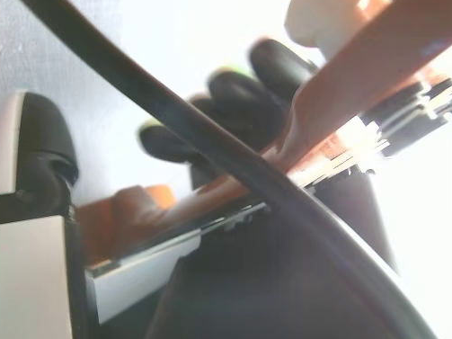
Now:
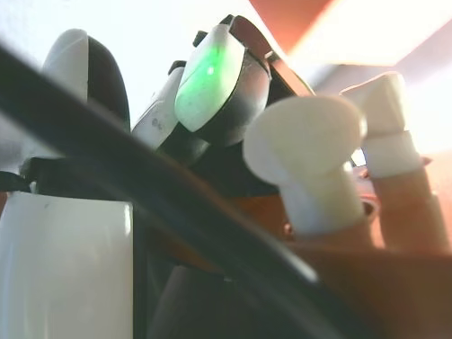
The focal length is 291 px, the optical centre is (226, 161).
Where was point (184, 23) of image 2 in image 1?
[123, 24]
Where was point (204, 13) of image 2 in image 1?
[149, 1]
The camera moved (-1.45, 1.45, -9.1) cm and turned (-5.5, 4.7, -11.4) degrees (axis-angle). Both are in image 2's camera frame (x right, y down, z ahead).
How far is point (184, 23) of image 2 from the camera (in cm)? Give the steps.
Same point in image 1: (123, 24)
Lens distortion: small
Without the rotation = (123, 24) rotated by (5.5, -4.7, 11.4) degrees = (124, -39)
Disparity in y = -39 − 23 = -62 px
Pixels from centre = -39 − 161 = -200 px
Depth = (focal length × move down − pixels from centre × move ahead) / disparity = (291 × 1.45 − (-200) × (-9.1)) / (-62) = (421.95 − 1820) / (-62) = -1398.05 / (-62) = 22.5 cm
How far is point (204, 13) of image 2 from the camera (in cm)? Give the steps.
Same point in image 1: (149, 1)
Lens distortion: small
Without the rotation = (149, 1) rotated by (5.5, -4.7, 11.4) degrees = (157, -57)
Disparity in y = -57 − 13 = -70 px
Pixels from centre = -57 − 161 = -218 px
Depth = (focal length × move down − pixels from centre × move ahead) / disparity = (291 × 1.45 − (-218) × (-9.1)) / (-70) = (421.95 − 1983.8) / (-70) = -1561.85 / (-70) = 22.3 cm
